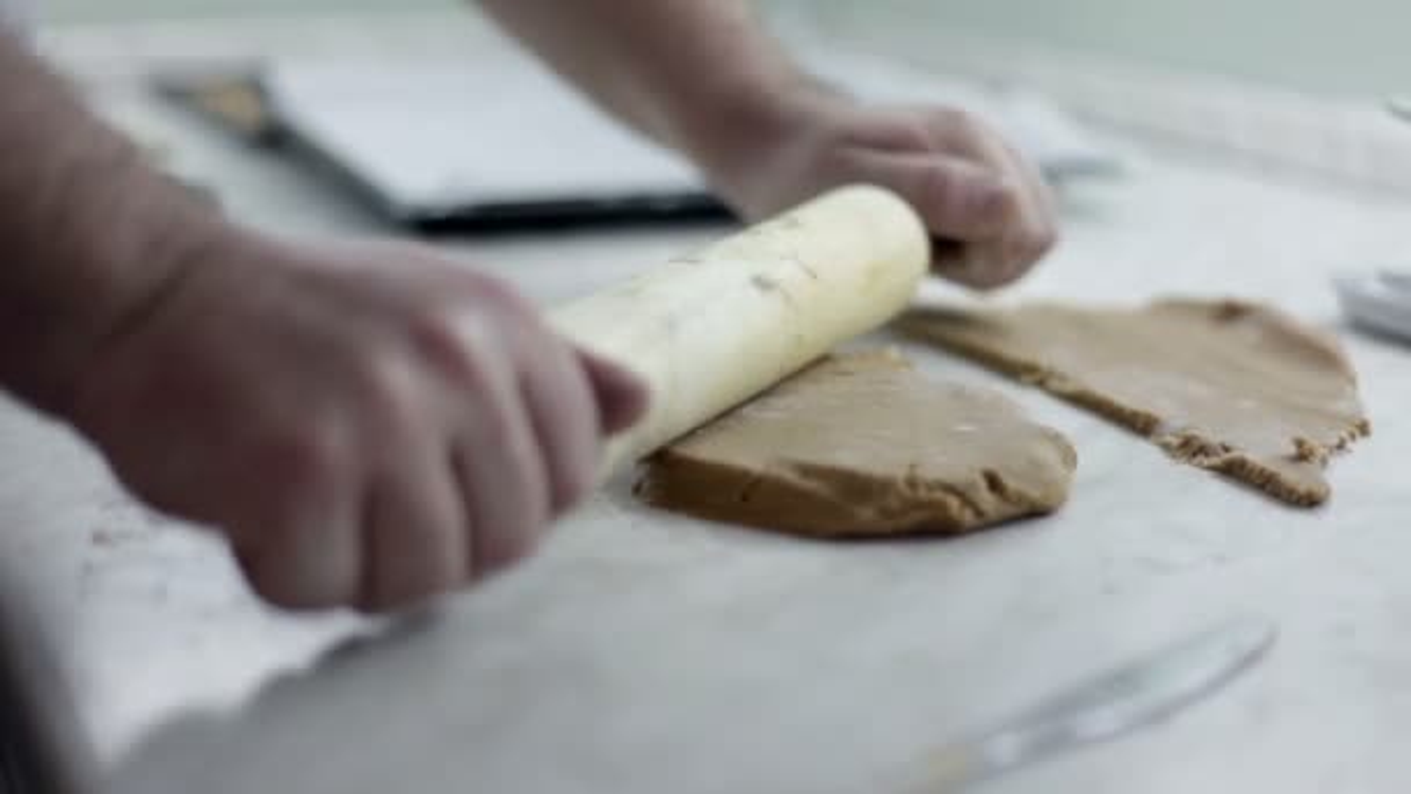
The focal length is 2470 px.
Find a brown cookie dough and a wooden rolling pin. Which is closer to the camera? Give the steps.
Brown cookie dough: at (1184, 379), depth ≈ 98.9 cm
Wooden rolling pin: at (750, 307), depth ≈ 88.5 cm
Depths: 88.5 < 98.9
Closer to the camera: wooden rolling pin
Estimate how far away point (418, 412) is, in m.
0.676
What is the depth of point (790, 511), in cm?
82.6
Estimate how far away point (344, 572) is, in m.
0.685
